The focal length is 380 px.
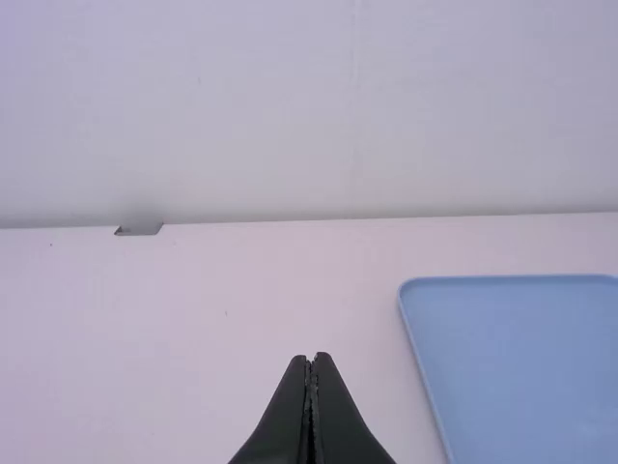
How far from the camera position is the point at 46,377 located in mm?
330

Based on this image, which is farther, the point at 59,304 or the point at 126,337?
the point at 59,304

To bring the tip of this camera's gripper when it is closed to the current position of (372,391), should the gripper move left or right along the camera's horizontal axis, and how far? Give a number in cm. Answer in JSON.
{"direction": "right", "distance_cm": 5.1}

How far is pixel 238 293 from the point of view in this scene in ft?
1.41

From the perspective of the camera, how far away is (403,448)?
0.897 feet

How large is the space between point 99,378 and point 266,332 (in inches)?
5.98

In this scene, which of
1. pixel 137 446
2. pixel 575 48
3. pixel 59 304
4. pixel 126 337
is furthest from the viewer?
pixel 575 48

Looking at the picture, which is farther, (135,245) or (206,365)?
(135,245)

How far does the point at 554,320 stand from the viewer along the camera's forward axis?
14.92 inches

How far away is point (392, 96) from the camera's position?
1.682ft

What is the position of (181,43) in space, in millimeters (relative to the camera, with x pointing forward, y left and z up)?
(476, 164, 245)

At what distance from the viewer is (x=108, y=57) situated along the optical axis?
1.583 ft

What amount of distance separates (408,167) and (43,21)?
511mm

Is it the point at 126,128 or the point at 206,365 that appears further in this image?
the point at 126,128

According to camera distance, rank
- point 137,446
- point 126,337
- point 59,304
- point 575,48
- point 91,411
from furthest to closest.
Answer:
point 575,48
point 59,304
point 126,337
point 91,411
point 137,446

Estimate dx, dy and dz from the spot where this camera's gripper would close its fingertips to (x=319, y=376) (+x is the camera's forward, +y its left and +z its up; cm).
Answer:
(-1.7, -0.1, 0.6)

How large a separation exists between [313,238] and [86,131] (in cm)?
35.2

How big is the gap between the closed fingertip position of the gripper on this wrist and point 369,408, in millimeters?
235

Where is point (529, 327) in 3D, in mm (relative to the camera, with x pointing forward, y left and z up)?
(371, -217, -90)

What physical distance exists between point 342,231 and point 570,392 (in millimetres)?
322

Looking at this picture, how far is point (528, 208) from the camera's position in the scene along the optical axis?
0.60 metres

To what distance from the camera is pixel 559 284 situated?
1.402 ft

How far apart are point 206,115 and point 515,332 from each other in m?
0.46

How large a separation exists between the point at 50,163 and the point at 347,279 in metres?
0.46

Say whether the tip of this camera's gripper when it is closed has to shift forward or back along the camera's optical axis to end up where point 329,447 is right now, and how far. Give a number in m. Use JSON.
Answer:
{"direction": "back", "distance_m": 0.039}

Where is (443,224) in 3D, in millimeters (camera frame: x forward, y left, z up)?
(559, -197, 17)

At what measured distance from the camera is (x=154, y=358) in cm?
34.8
